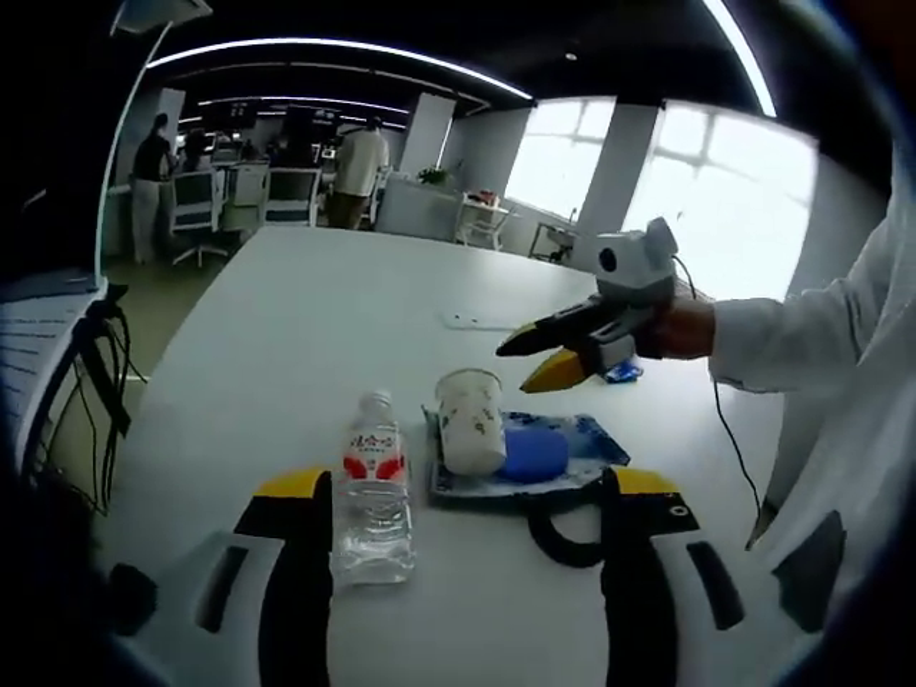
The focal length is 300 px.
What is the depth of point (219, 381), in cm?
25.7
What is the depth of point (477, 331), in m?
0.535
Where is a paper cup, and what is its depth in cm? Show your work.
Pixel: (468, 394)
Opposite edges: (466, 370), (475, 474)
Apparent size = √((475 − 466)² + (474 − 370)²) = 104 px
True size ≈ 9.4 cm
Distance = focal length × true size / apparent size = 300 × 9.4 / 104 = 27.1 cm
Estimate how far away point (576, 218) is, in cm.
313.9
